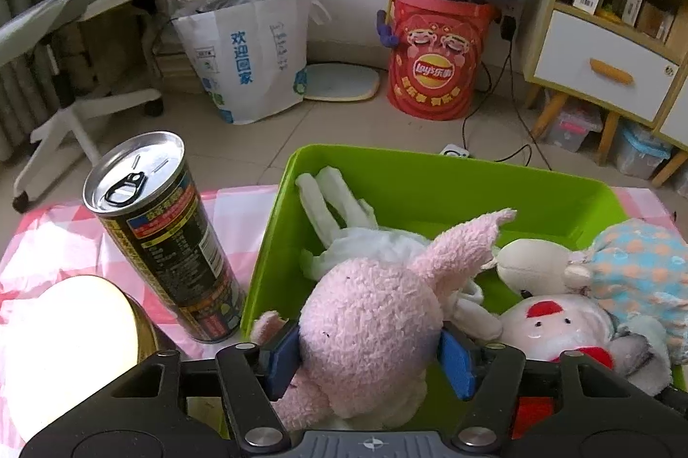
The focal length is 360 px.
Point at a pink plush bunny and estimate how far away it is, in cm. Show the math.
Location: (374, 307)
Endpoints: (321, 280), (437, 338)
Size in pixels = √((437 − 321)² + (338 − 280)²) = 130 px
Real size ≈ 5.0 cm
Distance from the camera = focal length × real size ÷ size in pixels = 360 × 5.0 ÷ 130 = 13.8 cm
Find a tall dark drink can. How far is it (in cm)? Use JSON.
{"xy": [166, 235], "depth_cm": 14.1}
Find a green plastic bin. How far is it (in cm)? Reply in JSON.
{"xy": [422, 192], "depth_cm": 25.9}
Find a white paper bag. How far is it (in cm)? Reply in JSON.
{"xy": [258, 56], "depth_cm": 77.4}
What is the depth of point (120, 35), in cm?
102.6
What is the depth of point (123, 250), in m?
0.137
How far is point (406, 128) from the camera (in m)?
0.907
